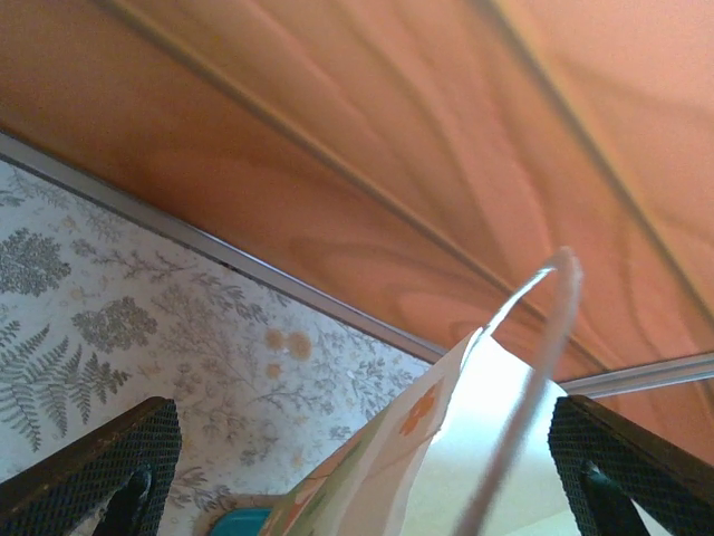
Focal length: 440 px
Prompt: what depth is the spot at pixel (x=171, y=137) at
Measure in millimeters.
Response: 428 mm

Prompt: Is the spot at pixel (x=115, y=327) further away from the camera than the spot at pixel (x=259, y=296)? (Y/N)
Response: N

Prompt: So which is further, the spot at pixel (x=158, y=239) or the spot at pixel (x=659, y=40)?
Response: the spot at pixel (x=158, y=239)

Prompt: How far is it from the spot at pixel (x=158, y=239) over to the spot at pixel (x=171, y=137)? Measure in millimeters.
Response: 115 mm

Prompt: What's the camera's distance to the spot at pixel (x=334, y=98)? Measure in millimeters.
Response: 388 mm

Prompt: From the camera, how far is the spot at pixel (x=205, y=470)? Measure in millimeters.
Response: 422 mm

